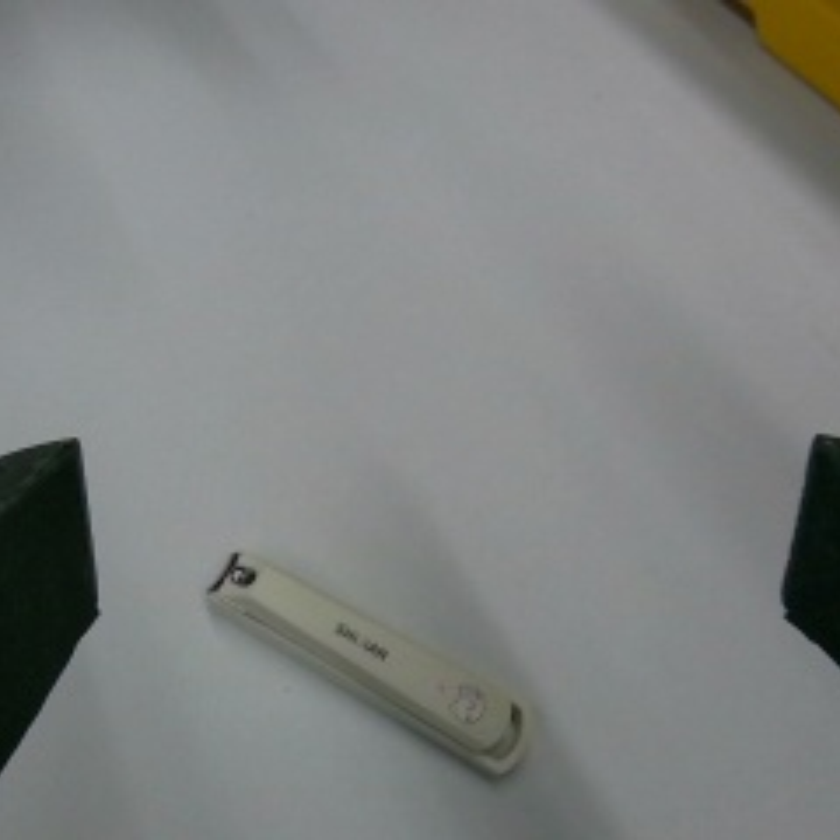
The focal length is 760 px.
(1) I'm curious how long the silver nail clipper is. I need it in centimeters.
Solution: 7.2 centimeters
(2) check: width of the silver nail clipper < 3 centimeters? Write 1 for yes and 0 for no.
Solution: 1
